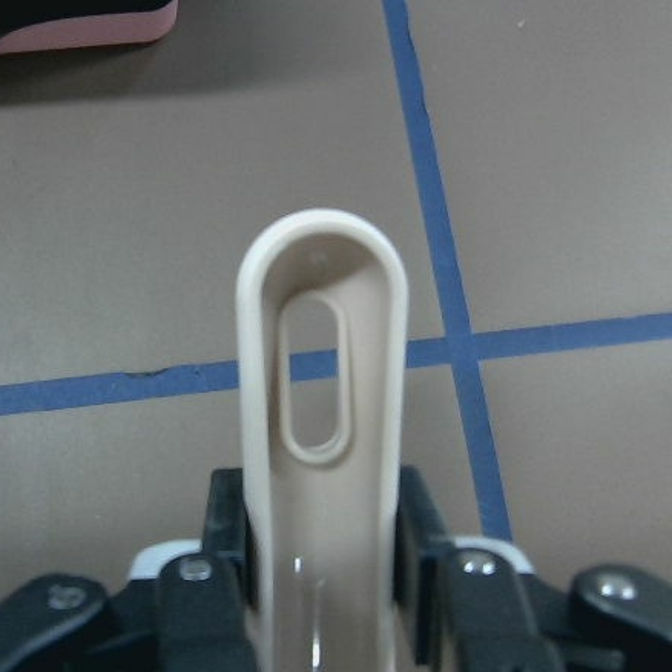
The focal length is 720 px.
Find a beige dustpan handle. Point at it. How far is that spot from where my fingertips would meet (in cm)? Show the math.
Where the fingertips would meet: pixel (318, 503), depth ≈ 15.9 cm
Beige dustpan handle: pixel (321, 504), depth ≈ 15.6 cm
Forward = object depth - fingertip depth = 15.6 - 15.9 = -0.3 cm
Right of the fingertips ≈ 0.0 cm
Down from the fingertips ≈ -0.1 cm
Distance = √(forward² + right² + down²) = √((-0.3)² + 0.0² + (-0.1)²) = 0.3 cm
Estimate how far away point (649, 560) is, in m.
0.242
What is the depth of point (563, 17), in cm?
28.7
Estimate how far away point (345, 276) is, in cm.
14.5
